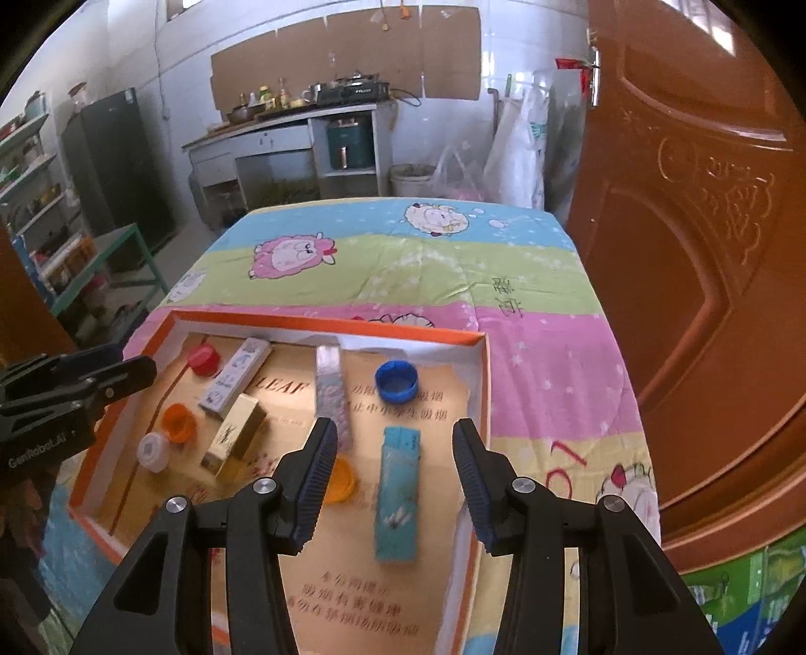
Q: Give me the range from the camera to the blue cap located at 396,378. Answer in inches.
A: Around 8.6 inches.
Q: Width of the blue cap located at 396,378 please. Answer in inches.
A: Around 1.1 inches.
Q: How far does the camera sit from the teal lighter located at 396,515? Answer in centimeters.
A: Around 14.9 centimeters.
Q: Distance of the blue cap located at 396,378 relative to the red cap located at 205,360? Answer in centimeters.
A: Around 16.7 centimeters.
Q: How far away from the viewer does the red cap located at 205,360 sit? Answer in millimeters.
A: Around 234 millimeters.
